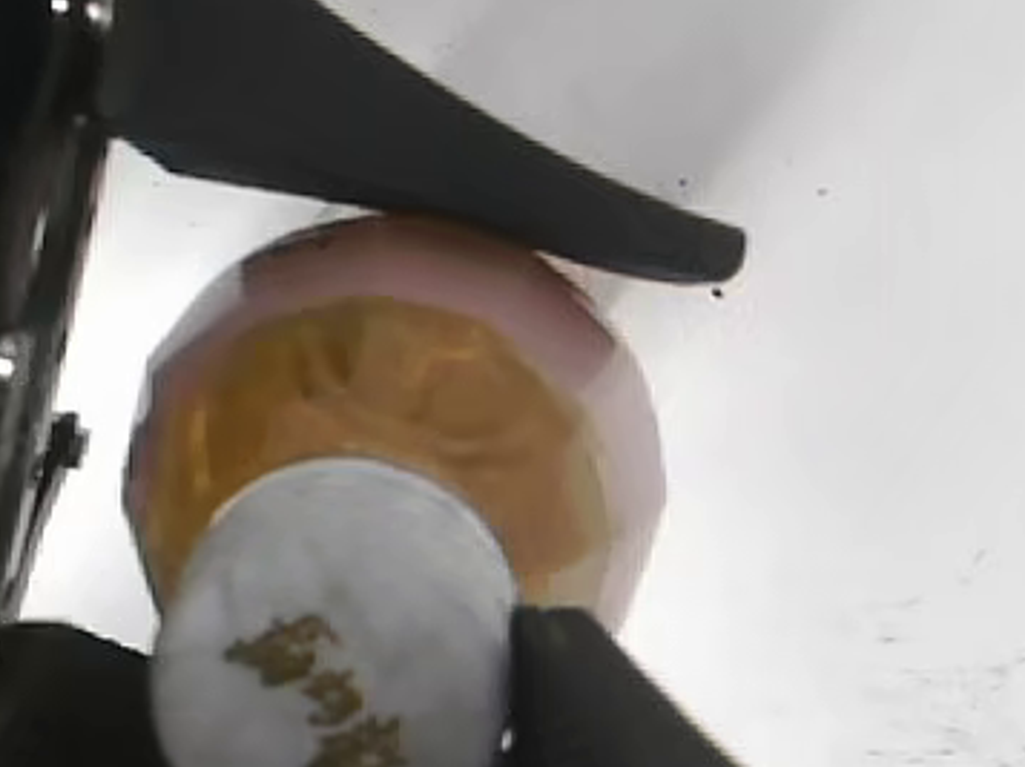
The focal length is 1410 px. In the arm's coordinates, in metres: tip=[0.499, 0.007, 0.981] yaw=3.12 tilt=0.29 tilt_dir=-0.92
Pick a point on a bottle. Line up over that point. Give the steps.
Bottle: pixel (394, 443)
Spot straight below the gripper: (294, 723)
Gap right in the picture ~ 0.006 m
Gap up in the picture ~ 0.020 m
Picture right, in the arm's axes = (cos(yaw), sin(yaw)) = (cos(3.12), sin(3.12)) = (-1.000, 0.022)
Picture up, in the arm's axes = (-sin(yaw), cos(yaw)) = (-0.022, -1.000)
Move = gap right * picture right + gap up * picture up = 0.006 * (-1.000, 0.022) + 0.020 * (-0.022, -1.000) = (-0.006, -0.020) m
Goal = tip + move = (0.499, 0.007) + (-0.006, -0.020) = (0.493, -0.013) m
Length of the move = sqrt((-0.006)**2 + (-0.020)**2) = 0.021 m
Lined up before moving (within 0.02 m)? 0.021 >= 0.02, so no
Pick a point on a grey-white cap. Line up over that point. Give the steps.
Grey-white cap: pixel (337, 624)
Spot straight below the gripper: (294, 723)
Gap right in the picture ~ 0.005 m
Gap up in the picture ~ 0.013 m
Picture right, in the arm's axes = (cos(yaw), sin(yaw)) = (cos(3.12), sin(3.12)) = (-1.000, 0.022)
Picture up, in the arm's axes = (-sin(yaw), cos(yaw)) = (-0.022, -1.000)
Move = gap right * picture right + gap up * picture up = 0.005 * (-1.000, 0.022) + 0.013 * (-0.022, -1.000) = (-0.005, -0.013) m
Goal = tip + move = (0.499, 0.007) + (-0.005, -0.013) = (0.494, -0.006) m
Length of the move = sqrt((-0.005)**2 + (-0.013)**2) = 0.014 m
Lined up before moving (within 0.02 m)? 0.014 < 0.02, so yes
